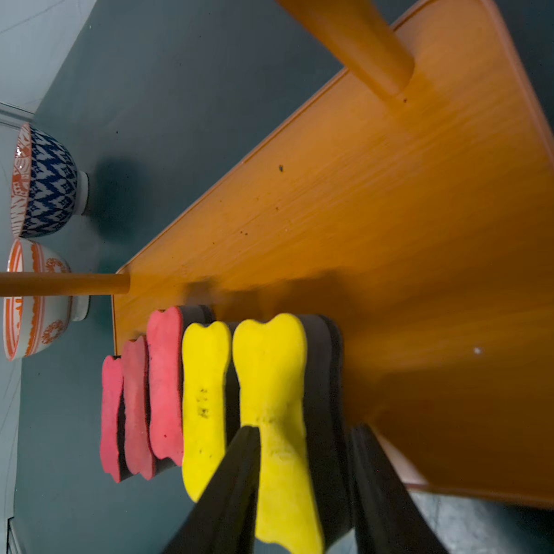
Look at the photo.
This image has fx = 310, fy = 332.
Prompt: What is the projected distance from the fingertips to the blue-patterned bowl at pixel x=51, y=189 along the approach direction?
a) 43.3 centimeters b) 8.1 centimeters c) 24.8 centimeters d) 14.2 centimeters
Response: c) 24.8 centimeters

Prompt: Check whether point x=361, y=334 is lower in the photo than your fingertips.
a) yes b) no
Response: b) no

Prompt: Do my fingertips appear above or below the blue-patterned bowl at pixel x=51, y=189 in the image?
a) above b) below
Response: b) below

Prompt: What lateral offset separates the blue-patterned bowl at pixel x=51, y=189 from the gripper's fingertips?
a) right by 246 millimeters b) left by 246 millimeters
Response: b) left by 246 millimeters

